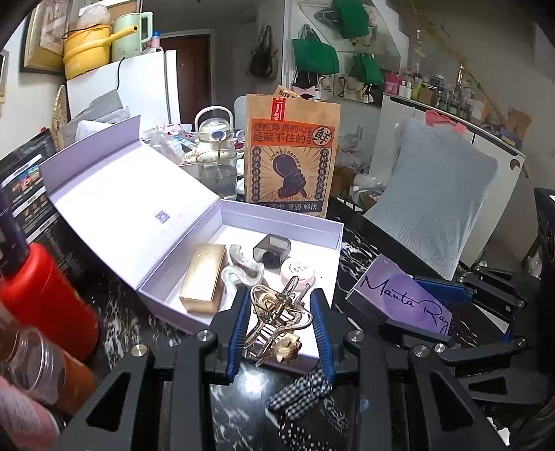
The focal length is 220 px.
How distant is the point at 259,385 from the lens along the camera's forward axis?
0.196 m

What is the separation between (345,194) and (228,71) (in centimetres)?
243.2

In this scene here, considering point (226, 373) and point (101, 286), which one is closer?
point (226, 373)

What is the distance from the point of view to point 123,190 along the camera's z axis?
0.924ft

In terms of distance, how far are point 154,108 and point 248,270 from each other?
0.889 meters

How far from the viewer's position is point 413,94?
1.191 meters

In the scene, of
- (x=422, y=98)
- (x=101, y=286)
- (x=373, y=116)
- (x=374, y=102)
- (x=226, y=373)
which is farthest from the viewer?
(x=374, y=102)

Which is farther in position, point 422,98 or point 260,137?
point 422,98

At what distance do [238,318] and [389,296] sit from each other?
0.109m

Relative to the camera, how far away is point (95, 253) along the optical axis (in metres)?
0.211

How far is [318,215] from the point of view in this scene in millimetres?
423

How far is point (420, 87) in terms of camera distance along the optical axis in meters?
1.144

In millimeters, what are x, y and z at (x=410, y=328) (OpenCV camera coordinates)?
(84, 63, 110)

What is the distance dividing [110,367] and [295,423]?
237 millimetres

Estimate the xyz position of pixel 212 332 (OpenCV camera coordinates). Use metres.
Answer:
(-0.025, 0.041, 0.076)

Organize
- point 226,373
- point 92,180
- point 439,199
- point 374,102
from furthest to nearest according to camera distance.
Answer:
point 374,102 > point 439,199 > point 92,180 > point 226,373

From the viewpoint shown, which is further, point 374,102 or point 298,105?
point 374,102

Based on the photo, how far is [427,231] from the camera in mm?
713

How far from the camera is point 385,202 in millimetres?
835

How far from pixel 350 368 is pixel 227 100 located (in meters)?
3.484

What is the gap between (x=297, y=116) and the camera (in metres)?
0.311

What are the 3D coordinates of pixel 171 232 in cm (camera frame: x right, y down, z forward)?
(-15.1, 0.8, 29.3)

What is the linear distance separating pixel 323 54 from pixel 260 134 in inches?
71.01
